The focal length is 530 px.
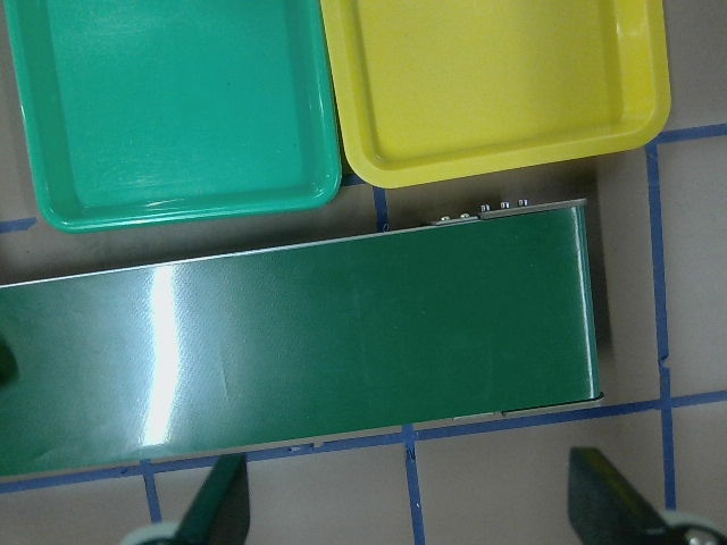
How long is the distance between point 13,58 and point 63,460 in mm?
333

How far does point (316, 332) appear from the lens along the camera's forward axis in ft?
1.316

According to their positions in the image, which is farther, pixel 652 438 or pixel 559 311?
pixel 652 438

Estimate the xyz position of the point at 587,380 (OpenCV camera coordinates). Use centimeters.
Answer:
(17.0, 8.3, 40.5)

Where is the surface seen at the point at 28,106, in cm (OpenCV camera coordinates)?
(-27.2, -13.5, 42.4)

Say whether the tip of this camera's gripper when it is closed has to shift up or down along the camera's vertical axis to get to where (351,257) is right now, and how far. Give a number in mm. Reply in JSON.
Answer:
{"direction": "up", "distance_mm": 69}

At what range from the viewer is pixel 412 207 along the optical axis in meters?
0.457

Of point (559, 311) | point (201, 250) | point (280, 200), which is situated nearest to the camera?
point (559, 311)

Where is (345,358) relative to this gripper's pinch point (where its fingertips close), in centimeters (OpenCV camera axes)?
(-2.7, 0.8, 24.3)

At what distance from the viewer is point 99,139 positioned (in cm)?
44.7

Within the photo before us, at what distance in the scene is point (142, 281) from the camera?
0.397m

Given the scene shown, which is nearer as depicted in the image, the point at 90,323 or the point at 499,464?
the point at 90,323

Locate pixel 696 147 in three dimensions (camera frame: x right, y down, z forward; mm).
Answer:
(283, -108, 450)

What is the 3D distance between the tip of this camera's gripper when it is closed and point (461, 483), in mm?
363

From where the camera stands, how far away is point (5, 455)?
1.359 ft

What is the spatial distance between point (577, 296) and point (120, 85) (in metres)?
0.407

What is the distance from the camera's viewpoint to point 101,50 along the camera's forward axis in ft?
1.438

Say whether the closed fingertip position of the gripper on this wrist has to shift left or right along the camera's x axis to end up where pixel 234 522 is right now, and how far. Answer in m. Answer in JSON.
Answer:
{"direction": "left", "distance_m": 0.044}

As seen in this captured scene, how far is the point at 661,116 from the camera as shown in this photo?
42.1 cm

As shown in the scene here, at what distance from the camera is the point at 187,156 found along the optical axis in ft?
1.473

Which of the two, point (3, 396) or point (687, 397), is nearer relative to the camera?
point (3, 396)

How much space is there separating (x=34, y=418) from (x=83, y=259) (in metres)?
0.136

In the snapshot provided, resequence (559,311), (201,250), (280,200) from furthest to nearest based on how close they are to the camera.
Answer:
(201,250), (280,200), (559,311)

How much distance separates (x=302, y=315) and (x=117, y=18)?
0.956 ft

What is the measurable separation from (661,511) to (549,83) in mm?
406

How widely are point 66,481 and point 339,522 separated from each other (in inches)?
10.06

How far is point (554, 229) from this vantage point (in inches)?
15.41
